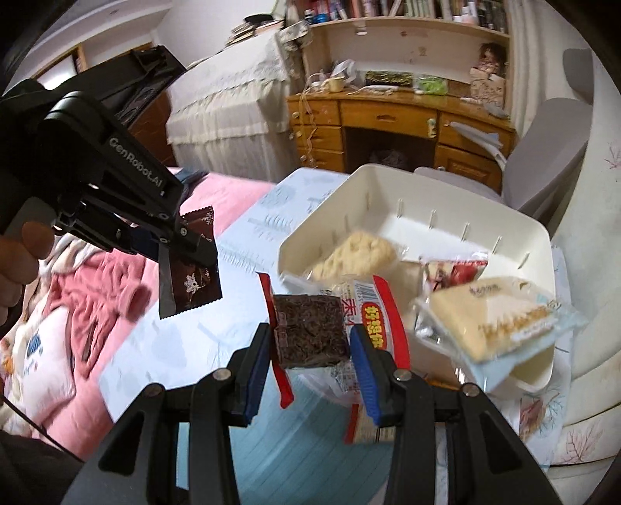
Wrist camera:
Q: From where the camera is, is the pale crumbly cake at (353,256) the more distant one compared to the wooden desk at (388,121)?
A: no
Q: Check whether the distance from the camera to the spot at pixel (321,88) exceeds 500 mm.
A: yes
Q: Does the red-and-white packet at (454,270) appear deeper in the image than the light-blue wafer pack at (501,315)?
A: yes
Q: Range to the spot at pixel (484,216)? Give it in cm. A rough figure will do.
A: 28
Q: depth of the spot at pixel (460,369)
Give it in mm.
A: 164
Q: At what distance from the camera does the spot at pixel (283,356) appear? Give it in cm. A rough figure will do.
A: 11
